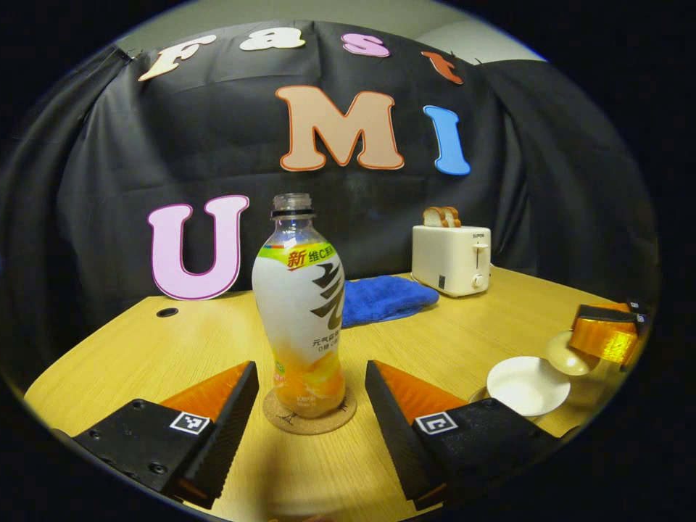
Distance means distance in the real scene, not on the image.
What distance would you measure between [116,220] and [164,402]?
0.680 metres

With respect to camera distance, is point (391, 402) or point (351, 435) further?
point (351, 435)

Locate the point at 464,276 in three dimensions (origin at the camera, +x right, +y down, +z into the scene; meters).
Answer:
(0.241, 0.034, 0.434)

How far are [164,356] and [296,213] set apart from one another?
12.50 inches

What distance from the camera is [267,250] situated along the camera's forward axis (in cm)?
11.9

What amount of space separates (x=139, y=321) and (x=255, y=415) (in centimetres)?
39.2

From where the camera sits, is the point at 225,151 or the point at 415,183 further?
the point at 415,183

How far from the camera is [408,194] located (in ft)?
2.056

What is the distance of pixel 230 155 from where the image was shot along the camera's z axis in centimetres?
47.1

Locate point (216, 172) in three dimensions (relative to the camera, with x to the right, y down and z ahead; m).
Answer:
(-0.318, -0.258, 0.471)

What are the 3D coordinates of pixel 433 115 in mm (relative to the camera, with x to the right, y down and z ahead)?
(309, -545, 593)

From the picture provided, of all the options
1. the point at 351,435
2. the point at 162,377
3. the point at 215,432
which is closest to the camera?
the point at 215,432

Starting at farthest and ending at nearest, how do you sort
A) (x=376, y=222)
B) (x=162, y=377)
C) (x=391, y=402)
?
(x=376, y=222) > (x=162, y=377) > (x=391, y=402)

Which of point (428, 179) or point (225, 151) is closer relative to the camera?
point (225, 151)

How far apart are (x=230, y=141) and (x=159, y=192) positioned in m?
0.243

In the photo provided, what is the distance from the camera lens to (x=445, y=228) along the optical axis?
1.515 ft

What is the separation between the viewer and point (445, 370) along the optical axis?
226 mm

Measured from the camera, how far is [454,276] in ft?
1.446

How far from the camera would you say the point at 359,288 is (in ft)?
1.487

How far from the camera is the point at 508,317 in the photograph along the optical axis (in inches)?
13.34

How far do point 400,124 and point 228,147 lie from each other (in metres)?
0.493

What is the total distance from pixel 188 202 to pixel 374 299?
51.6 centimetres

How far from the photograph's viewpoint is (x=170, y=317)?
1.200 ft
